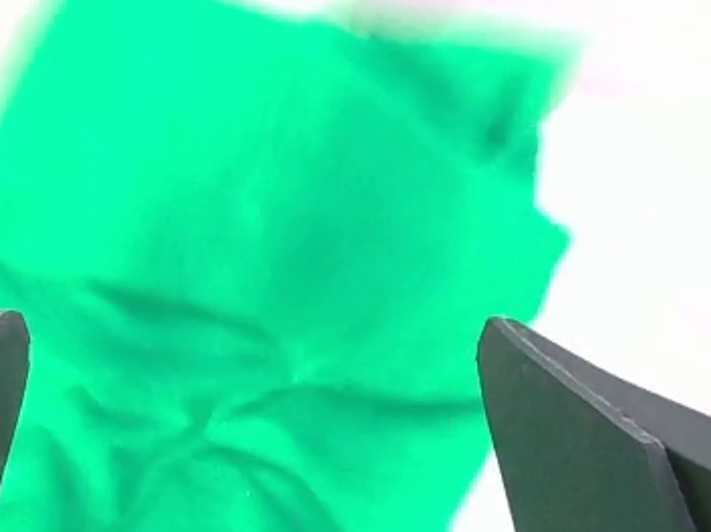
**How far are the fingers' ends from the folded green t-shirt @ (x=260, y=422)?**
0.12 m

